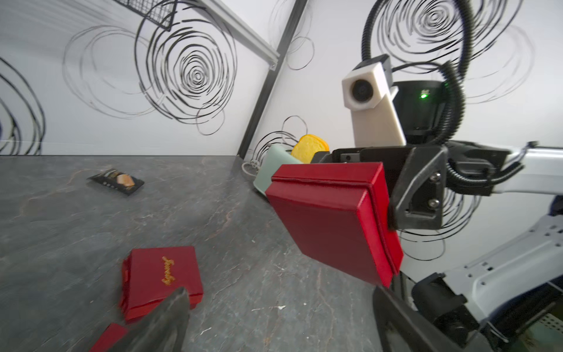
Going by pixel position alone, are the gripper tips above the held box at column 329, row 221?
No.
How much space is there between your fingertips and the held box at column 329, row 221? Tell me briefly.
Around 0.05 meters, I'd say.
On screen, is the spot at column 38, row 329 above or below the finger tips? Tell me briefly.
The spot at column 38, row 329 appears below the finger tips in the photo.
